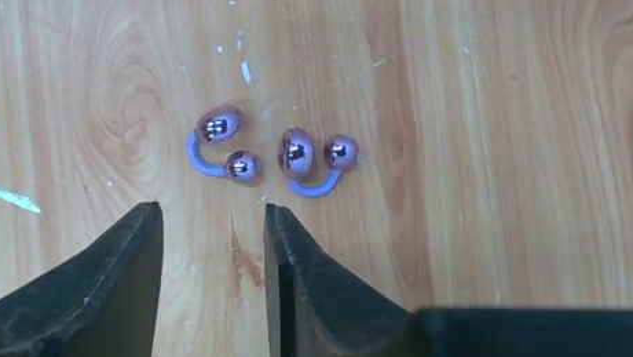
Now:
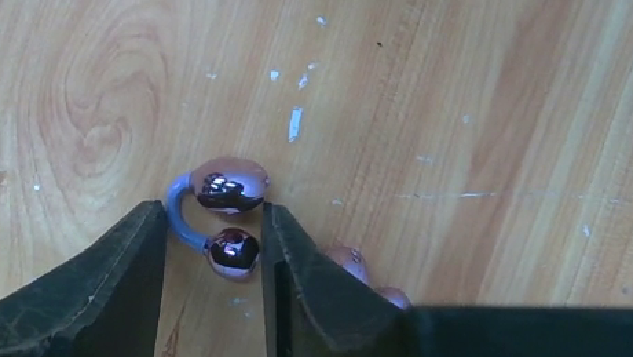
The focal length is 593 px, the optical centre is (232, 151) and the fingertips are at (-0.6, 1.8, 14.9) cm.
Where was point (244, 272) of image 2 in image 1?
[254, 174]
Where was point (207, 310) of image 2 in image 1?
[247, 211]
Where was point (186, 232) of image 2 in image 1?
[208, 167]
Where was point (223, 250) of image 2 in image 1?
[235, 166]
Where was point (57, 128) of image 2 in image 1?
[106, 143]
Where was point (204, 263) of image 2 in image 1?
[229, 181]
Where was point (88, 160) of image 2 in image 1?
[133, 153]
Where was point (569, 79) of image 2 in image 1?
out of view
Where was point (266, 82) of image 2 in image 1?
[217, 55]
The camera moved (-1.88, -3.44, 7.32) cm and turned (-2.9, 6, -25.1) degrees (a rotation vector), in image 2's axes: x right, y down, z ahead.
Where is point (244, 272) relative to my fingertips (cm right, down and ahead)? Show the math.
In image 1: (254, 174)
Lens distortion: small
Without the rotation = (254, 174) rotated by (2.9, -6, 25.1) degrees = (188, 139)
Shift in y = 139 - 272 = -133 px
Pixels from centre = 139 - 151 = -12 px
Depth = (focal length * move down - pixels from centre * move ahead) / shift = (593 * (-3.44) - (-12) * 7.32) / (-133) = (-2039.92 - (-87.84)) / (-133) = -1952.08 / (-133) = 14.7 cm
Right of the camera = (x - centre x) * depth / focal length = (244 - 232) * 14.7 / 593 = 0.3 cm
Down from the camera = (y - centre y) * depth / focal length = (272 - 151) * 14.7 / 593 = 3.0 cm
From the fingertips = (right, down, depth) - fingertips = (0.3, 3.0, 14.7) - (-0.6, 1.8, 14.9) = (0.9, 1.2, -0.2) cm
Would the fingertips close on that exact spot? yes
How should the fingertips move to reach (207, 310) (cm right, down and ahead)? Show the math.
In image 1: (247, 211)
Lens distortion: small
Without the rotation = (247, 211) rotated by (2.9, -6, 25.1) degrees = (166, 169)
Shift in y = 169 - 310 = -141 px
Pixels from centre = 169 - 151 = 18 px
Depth = (focal length * move down - pixels from centre * move ahead) / shift = (593 * (-3.44) - 18 * 7.32) / (-141) = (-2039.92 - 131.76) / (-141) = -2171.68 / (-141) = 15.4 cm
Right of the camera = (x - centre x) * depth / focal length = (207 - 232) * 15.4 / 593 = -0.6 cm
Down from the camera = (y - centre y) * depth / focal length = (310 - 151) * 15.4 / 593 = 4.1 cm
From the fingertips = (right, down, depth) - fingertips = (-0.6, 4.1, 15.4) - (-0.6, 1.8, 14.9) = (0.0, 2.3, 0.5) cm
Would the fingertips close on that exact spot? no
